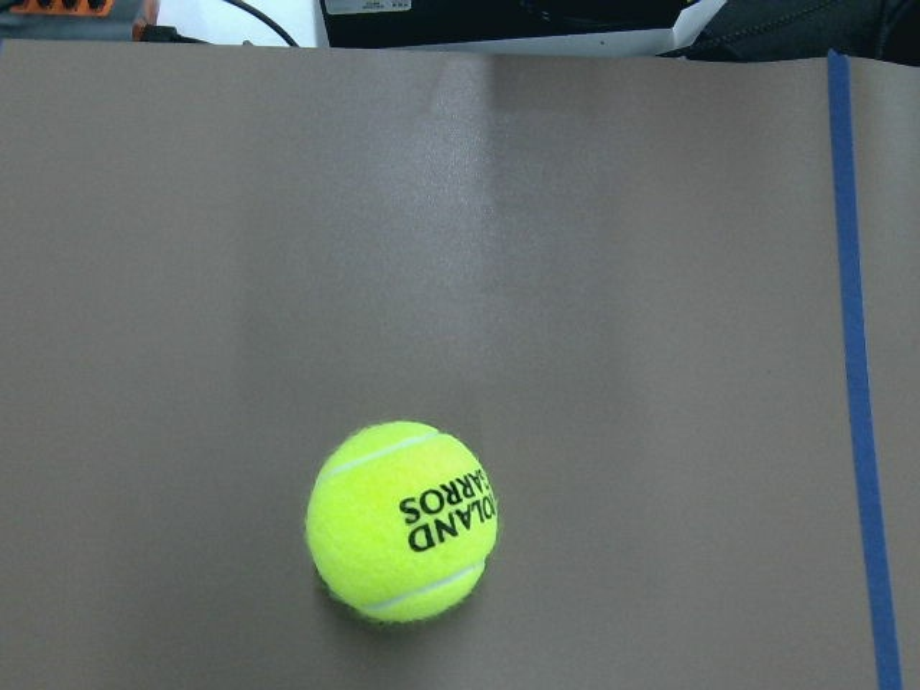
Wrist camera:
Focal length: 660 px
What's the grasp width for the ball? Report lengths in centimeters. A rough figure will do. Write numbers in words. Seven centimetres.
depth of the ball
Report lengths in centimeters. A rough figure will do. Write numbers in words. Twenty-one centimetres.
